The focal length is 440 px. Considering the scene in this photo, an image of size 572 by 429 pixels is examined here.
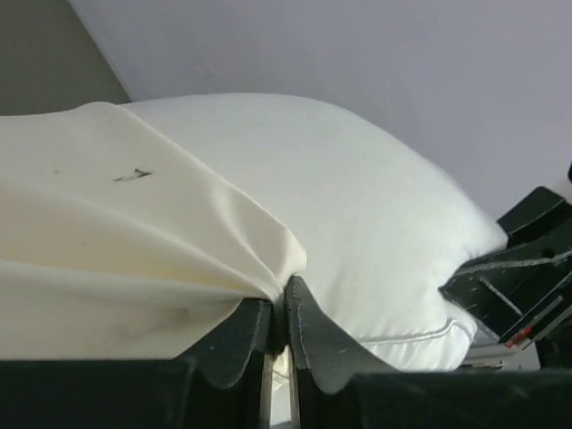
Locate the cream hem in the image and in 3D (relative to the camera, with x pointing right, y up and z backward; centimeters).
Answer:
[249, 240], at (-1.2, -0.9, -14.6)

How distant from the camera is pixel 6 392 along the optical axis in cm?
3.2

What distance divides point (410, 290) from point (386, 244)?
2.6 centimetres

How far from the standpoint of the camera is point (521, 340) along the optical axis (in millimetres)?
282

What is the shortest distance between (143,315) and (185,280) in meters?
0.02

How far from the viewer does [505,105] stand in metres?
0.61

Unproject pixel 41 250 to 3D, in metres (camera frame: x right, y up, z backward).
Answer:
(-0.079, -0.012, -0.139)

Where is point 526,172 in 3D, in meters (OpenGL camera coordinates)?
(0.357, 0.062, -0.651)

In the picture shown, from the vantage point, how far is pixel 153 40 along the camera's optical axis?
2.392ft

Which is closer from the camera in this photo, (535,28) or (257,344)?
(257,344)

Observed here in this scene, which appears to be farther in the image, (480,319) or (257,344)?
(480,319)

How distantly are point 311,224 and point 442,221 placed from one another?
86 mm

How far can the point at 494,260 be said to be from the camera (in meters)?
0.26

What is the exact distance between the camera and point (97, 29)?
735 mm

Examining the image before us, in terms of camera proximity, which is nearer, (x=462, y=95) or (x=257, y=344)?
(x=257, y=344)

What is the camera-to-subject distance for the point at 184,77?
2.451 ft

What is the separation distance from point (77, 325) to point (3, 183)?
0.06m

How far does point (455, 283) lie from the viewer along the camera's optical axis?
0.25 meters
